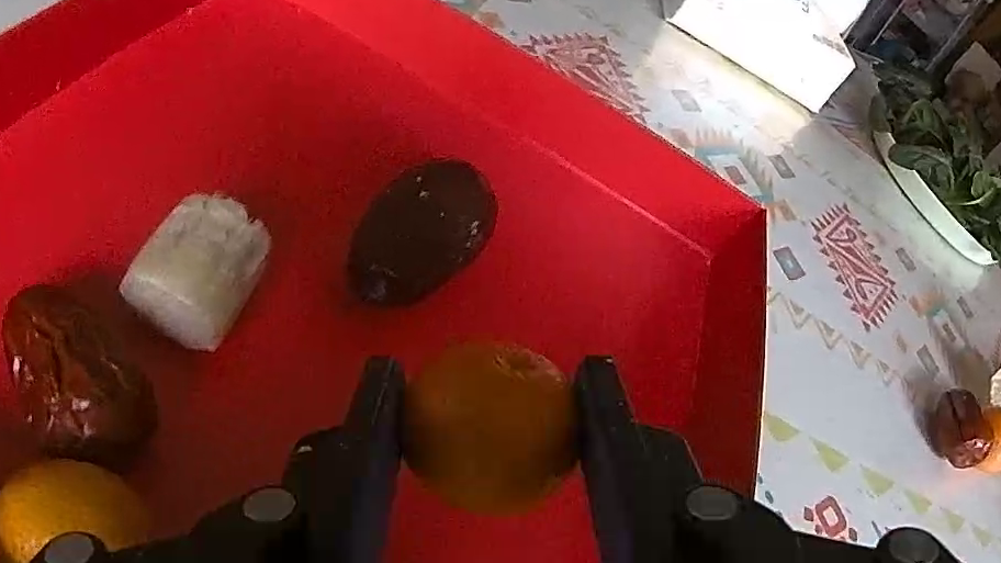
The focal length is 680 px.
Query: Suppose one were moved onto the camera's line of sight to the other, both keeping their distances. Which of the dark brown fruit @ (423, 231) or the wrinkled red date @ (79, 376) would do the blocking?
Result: the wrinkled red date
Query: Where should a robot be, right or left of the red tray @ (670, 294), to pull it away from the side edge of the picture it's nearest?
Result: left
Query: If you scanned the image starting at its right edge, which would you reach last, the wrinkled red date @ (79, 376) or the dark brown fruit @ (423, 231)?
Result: the wrinkled red date
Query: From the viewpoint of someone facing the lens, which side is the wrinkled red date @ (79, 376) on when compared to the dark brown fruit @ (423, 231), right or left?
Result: right
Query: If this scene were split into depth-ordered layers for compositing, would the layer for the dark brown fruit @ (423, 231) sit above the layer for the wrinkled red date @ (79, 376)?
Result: no
